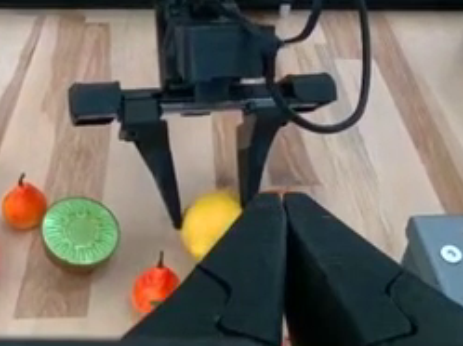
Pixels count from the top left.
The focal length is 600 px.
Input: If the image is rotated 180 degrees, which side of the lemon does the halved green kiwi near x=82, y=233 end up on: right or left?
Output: Right
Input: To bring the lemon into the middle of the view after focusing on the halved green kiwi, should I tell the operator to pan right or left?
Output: Right
